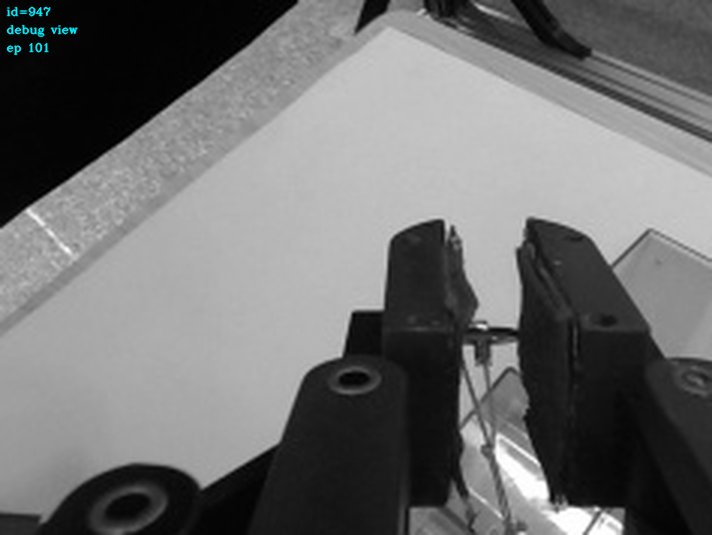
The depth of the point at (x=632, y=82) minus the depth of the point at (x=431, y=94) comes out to 80.9 cm.
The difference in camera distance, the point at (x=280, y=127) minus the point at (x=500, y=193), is 8.0 cm.
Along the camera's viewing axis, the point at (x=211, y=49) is 133.7 cm out.
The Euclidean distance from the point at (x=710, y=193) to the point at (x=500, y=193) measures 12.0 cm.
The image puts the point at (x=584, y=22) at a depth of 141.2 cm.
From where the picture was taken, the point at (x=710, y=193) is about 35.0 cm away.
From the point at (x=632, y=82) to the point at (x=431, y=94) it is 98.9 cm.
